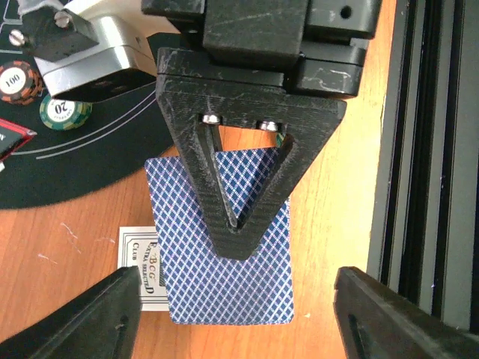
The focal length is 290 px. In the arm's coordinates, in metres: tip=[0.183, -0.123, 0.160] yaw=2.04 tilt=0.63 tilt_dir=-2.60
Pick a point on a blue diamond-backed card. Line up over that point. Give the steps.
Blue diamond-backed card: at (213, 289)
Going straight down, the gripper lands at: (244, 271)
Gap right in the image: about -0.015 m
Gap up in the image: about -0.009 m
Image right, in the arm's axes = (cos(yaw), sin(yaw)) = (cos(2.04), sin(2.04)) = (-0.452, 0.892)
Image up, in the arm's axes = (-sin(yaw), cos(yaw)) = (-0.892, -0.452)
Move = gap right * image right + gap up * image up = -0.015 * (-0.452, 0.892) + (-0.009) * (-0.892, -0.452) = (0.015, -0.009) m
New position = tip + move = (0.183, -0.123) + (0.015, -0.009) = (0.198, -0.132) m
Distance to move = sqrt(0.015^2 + (-0.009)^2) = 0.017 m
Already lined up (within 0.02 m)? 0.017 < 0.02, so yes
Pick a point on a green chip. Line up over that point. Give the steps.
Green chip: at (60, 115)
Going straight down, the gripper lands at: (244, 271)
Gap right in the image: about -0.165 m
Gap up in the image: about 0.123 m
Image right, in the arm's axes = (cos(yaw), sin(yaw)) = (cos(2.04), sin(2.04)) = (-0.452, 0.892)
Image up, in the arm's axes = (-sin(yaw), cos(yaw)) = (-0.892, -0.452)
Move = gap right * image right + gap up * image up = -0.165 * (-0.452, 0.892) + 0.123 * (-0.892, -0.452) = (-0.035, -0.203) m
New position = tip + move = (0.183, -0.123) + (-0.035, -0.203) = (0.148, -0.326) m
Distance to move = sqrt((-0.035)^2 + (-0.203)^2) = 0.206 m
Already lined up (within 0.02 m)? 0.206 >= 0.02, so no
